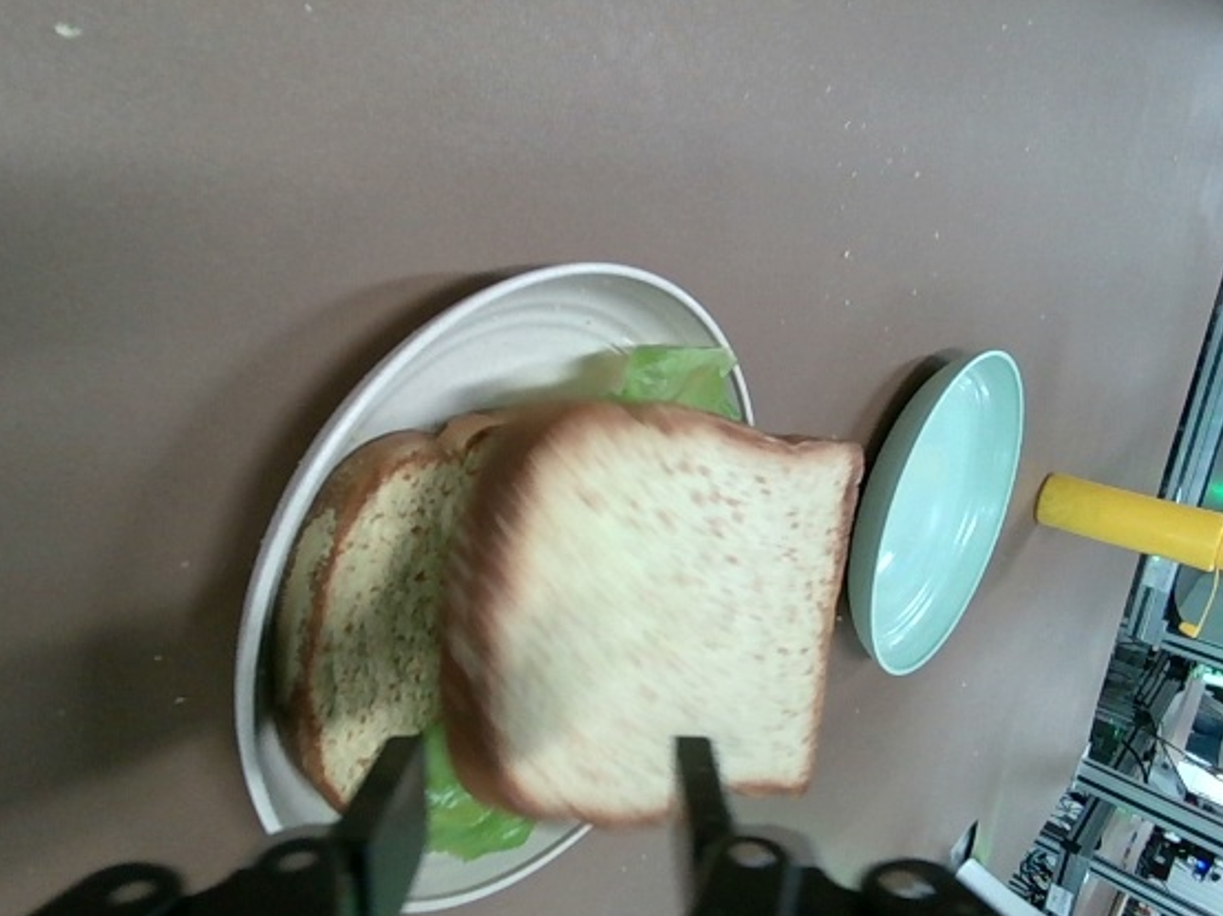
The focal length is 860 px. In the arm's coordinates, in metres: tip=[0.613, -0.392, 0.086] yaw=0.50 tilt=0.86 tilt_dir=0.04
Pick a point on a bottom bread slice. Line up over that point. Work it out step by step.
Bottom bread slice: at (365, 625)
Spot straight below the gripper: (347, 632)
Offset right in the image ≈ 0.005 m
Offset up in the image ≈ -0.001 m
Image right, in the arm's axes = (cos(yaw), sin(yaw)) = (cos(0.50), sin(0.50)) = (0.878, 0.479)
Image up, in the arm's axes = (-sin(yaw), cos(yaw)) = (-0.479, 0.878)
Move = offset right × image right + offset up × image up = 0.005 × (0.878, 0.479) + (-0.001) × (-0.479, 0.878) = (0.005, 0.002) m
New position = tip + move = (0.613, -0.392) + (0.005, 0.002) = (0.618, -0.390) m
Length of the move = √(0.005² + 0.002²) = 0.005 m
Lined up before the move (within 0.02 m)? 0.005 < 0.02, so yes
